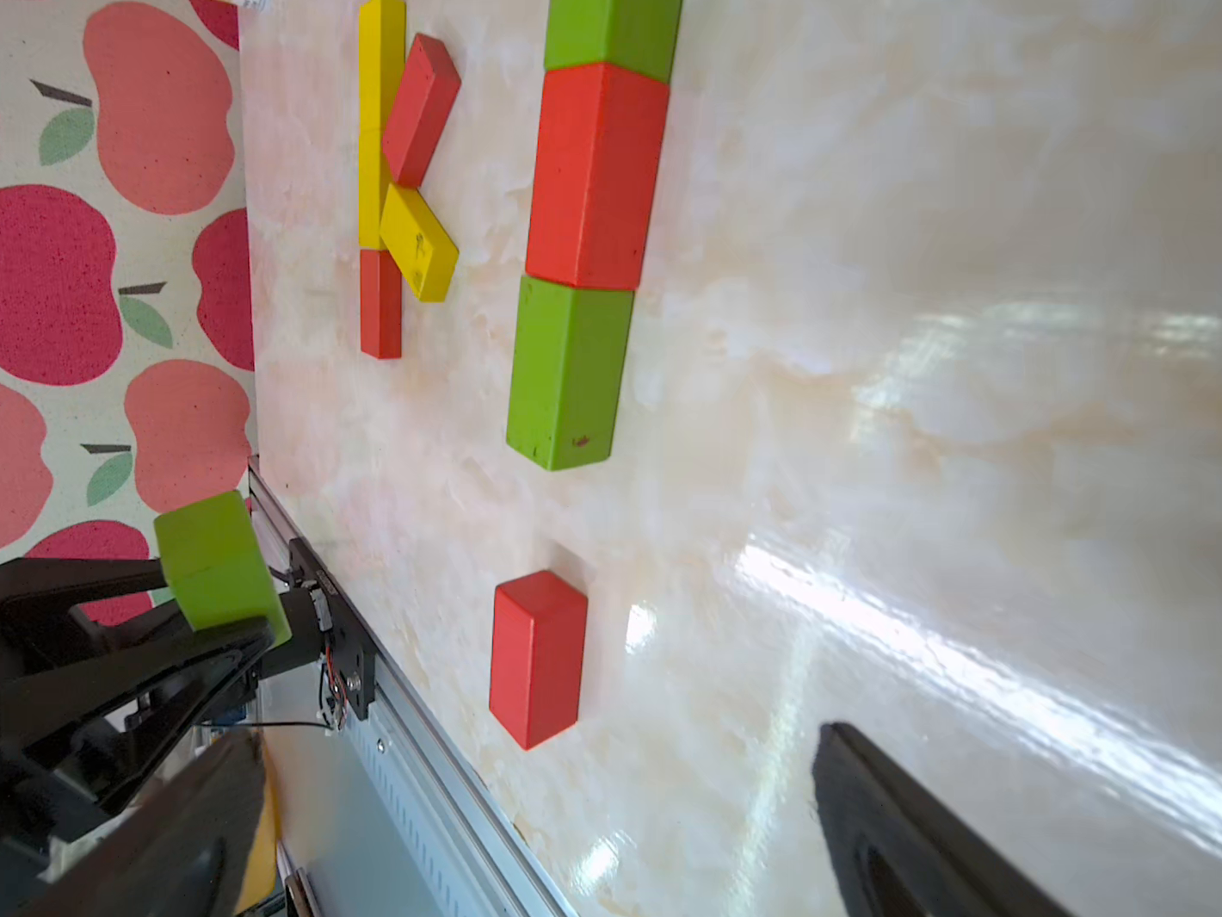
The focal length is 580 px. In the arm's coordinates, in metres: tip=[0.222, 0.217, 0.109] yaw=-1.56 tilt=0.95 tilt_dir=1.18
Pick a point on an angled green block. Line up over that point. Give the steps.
Angled green block: at (214, 566)
Where the gripper would land: (832, 599)
Gap right in the image: about -0.142 m
Gap up in the image: about -0.004 m
Image right, in the arm's axes = (cos(yaw), sin(yaw)) = (cos(-1.56), sin(-1.56)) = (0.011, -1.000)
Image up, in the arm's axes = (-sin(yaw), cos(yaw)) = (1.000, 0.011)
Move = gap right * image right + gap up * image up = -0.142 * (0.011, -1.000) + (-0.004) * (1.000, 0.011) = (-0.006, 0.142) m
New position = tip + move = (0.222, 0.217) + (-0.006, 0.142) = (0.216, 0.359) m
Length of the move = sqrt((-0.006)^2 + 0.142^2) = 0.142 m
Lined up before the move (within 0.02 m)? 0.142 >= 0.02, so no
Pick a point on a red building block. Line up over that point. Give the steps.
Red building block: at (427, 92)
Where the gripper would land: (832, 599)
Gap right in the image: about -0.191 m
Gap up in the image: about 0.173 m
Image right, in the arm's axes = (cos(yaw), sin(yaw)) = (cos(-1.56), sin(-1.56)) = (0.011, -1.000)
Image up, in the arm's axes = (-sin(yaw), cos(yaw)) = (1.000, 0.011)
Move = gap right * image right + gap up * image up = -0.191 * (0.011, -1.000) + 0.173 * (1.000, 0.011) = (0.171, 0.193) m
New position = tip + move = (0.222, 0.217) + (0.171, 0.193) = (0.393, 0.410) m
Length of the move = sqrt(0.171^2 + 0.193^2) = 0.258 m
Lined up before the move (within 0.02 m)? 0.258 >= 0.02, so no
